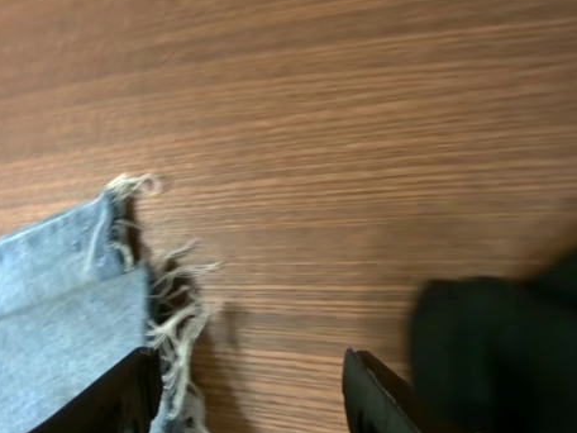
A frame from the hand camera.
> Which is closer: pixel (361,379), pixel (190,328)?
Pixel (361,379).
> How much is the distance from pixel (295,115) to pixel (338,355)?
~9.7 cm.
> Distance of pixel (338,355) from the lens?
~15.3 cm.
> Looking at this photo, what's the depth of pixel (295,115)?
~17.4 cm.
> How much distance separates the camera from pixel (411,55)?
~16.5 cm.
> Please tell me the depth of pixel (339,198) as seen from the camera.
~16.3 cm.
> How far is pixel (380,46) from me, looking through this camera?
~17.0 cm.
